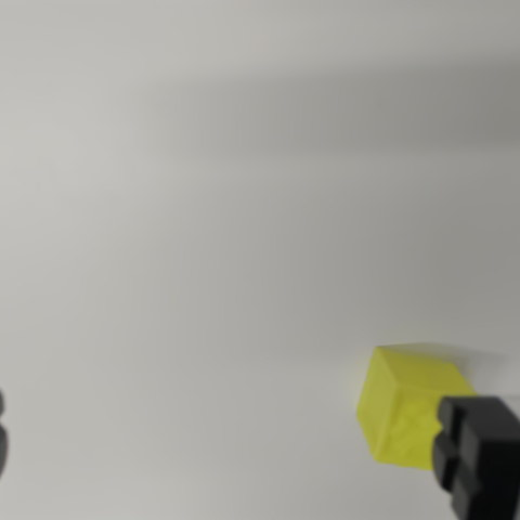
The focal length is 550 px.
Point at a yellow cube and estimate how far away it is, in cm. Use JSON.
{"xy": [406, 406], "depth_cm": 33.1}
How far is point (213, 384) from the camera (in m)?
0.39
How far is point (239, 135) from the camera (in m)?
0.34
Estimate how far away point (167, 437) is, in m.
0.40
